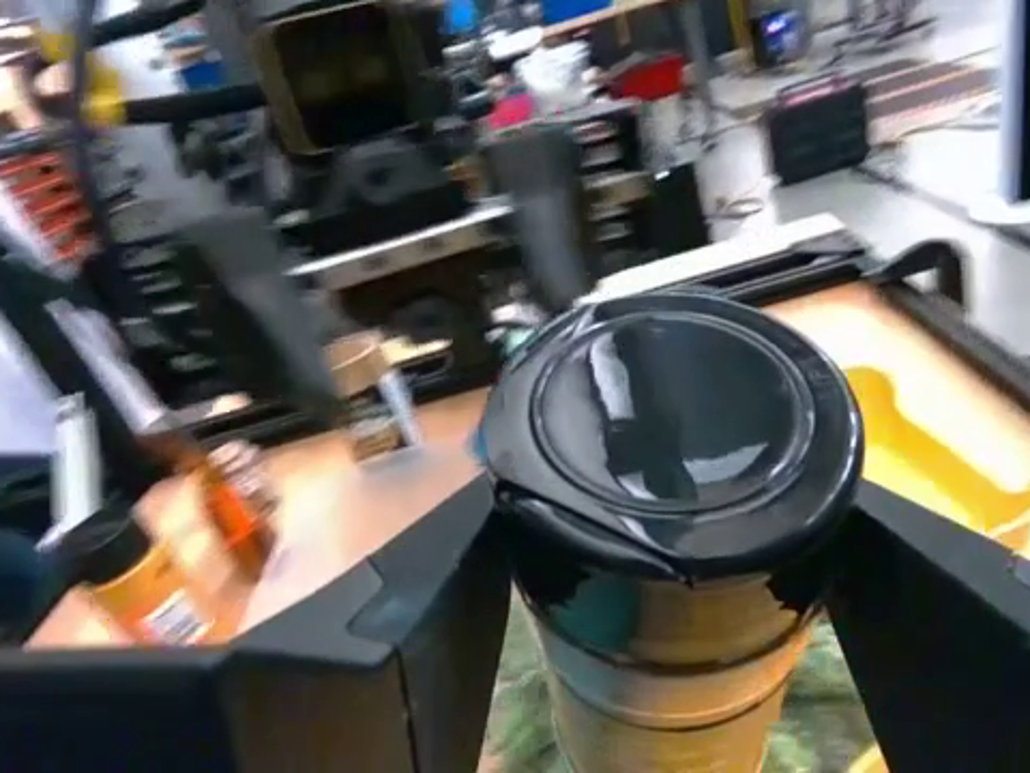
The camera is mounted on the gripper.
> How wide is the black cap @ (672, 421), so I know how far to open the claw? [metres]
0.042
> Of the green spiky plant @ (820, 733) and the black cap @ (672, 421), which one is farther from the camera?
green spiky plant
